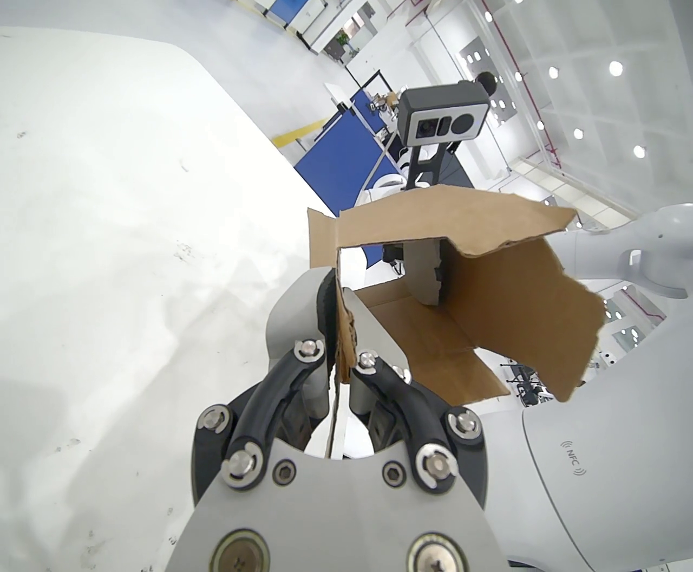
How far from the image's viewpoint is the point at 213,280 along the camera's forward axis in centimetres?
28.8

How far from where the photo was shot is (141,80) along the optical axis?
342mm

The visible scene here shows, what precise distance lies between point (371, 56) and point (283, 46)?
7.827 ft

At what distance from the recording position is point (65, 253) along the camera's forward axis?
19.0 cm

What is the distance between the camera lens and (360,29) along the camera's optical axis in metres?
5.21

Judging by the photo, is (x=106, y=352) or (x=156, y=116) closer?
(x=106, y=352)

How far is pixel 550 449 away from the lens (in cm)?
29.3

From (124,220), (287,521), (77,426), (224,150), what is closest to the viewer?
(287,521)

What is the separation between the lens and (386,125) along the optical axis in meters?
2.79

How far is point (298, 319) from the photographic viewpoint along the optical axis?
0.10 m

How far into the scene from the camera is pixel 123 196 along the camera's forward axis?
25.1 cm

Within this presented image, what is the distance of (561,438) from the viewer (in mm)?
292

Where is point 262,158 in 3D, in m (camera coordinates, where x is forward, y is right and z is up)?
(0.502, -0.148, 0.265)

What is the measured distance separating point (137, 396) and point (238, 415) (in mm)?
168

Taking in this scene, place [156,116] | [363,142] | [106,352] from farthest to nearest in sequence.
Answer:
[363,142], [156,116], [106,352]

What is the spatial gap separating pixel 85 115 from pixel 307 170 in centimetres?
90.4

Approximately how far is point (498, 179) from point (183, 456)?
308.42 inches

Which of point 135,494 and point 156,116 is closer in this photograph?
point 135,494

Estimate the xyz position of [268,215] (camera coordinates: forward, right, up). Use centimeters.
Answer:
(43.1, -11.5, 12.9)

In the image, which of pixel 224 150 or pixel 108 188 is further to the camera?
pixel 224 150

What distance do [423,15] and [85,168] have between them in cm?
757.8

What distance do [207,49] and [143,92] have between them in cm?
278.9

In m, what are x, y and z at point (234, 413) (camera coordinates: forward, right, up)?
(0.074, -0.030, -0.035)
